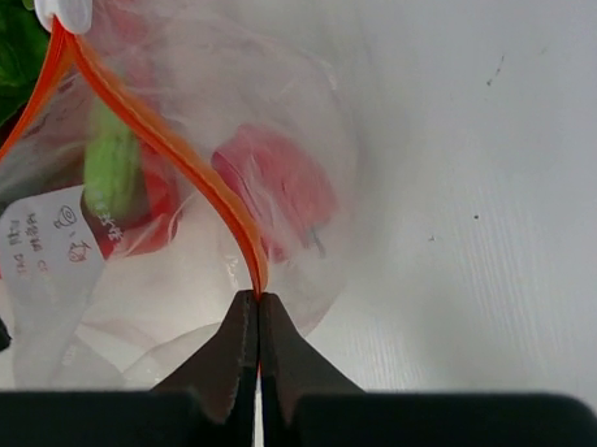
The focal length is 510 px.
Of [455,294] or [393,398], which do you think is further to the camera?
[455,294]

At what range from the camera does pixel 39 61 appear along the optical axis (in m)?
0.391

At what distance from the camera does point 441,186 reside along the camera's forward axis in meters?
0.396

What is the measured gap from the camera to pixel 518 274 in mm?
394

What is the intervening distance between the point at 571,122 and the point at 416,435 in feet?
1.341

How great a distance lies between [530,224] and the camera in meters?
0.391

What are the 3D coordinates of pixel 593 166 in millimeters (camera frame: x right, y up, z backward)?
(214, 41, -384)

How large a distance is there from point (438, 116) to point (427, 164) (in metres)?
0.037

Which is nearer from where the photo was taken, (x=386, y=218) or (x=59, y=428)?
(x=59, y=428)

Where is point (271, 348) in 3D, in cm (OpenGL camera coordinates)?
(-0.5, -2.5, -9.9)

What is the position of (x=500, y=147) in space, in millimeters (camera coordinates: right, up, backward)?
(149, 56, -390)

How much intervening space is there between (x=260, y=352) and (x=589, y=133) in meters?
0.369

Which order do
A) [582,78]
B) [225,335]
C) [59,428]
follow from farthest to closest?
[582,78], [225,335], [59,428]

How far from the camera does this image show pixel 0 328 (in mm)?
212

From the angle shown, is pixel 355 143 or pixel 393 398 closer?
pixel 393 398

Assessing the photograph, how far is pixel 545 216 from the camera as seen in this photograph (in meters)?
0.390

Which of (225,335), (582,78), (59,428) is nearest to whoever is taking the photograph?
(59,428)

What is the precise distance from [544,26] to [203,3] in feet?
0.838

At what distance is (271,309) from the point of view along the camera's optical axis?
12.6cm

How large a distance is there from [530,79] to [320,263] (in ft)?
0.668

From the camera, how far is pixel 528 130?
387 mm

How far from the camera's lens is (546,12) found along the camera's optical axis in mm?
381

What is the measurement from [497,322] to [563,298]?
0.051 m
